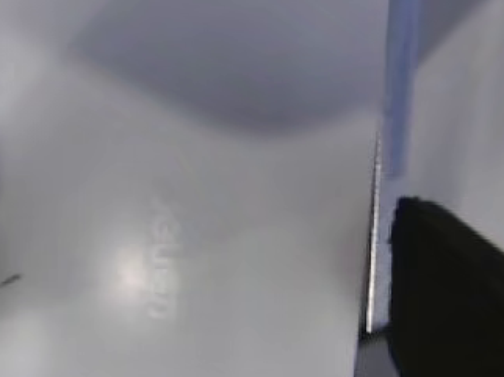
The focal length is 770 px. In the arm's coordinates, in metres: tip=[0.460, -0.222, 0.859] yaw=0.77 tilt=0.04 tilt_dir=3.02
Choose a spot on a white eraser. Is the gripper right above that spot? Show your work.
White eraser: pixel (169, 105)
Going straight down, the gripper lands at: (163, 251)
Gap right in the picture: about 0.001 m
Gap up in the picture: about 0.025 m
Picture right, in the arm's axes = (cos(yaw), sin(yaw)) = (cos(0.77), sin(0.77)) = (0.718, 0.696)
Picture up, in the arm's axes = (-sin(yaw), cos(yaw)) = (-0.696, 0.718)
Move = gap right * picture right + gap up * picture up = 0.001 * (0.718, 0.696) + 0.025 * (-0.696, 0.718) = (-0.017, 0.019) m
New position = tip + move = (0.460, -0.222) + (-0.017, 0.019) = (0.443, -0.203) m
Distance to move = sqrt((-0.017)^2 + 0.019^2) = 0.025 m
Lined up (within 0.02 m)? 0.025 >= 0.02, so no
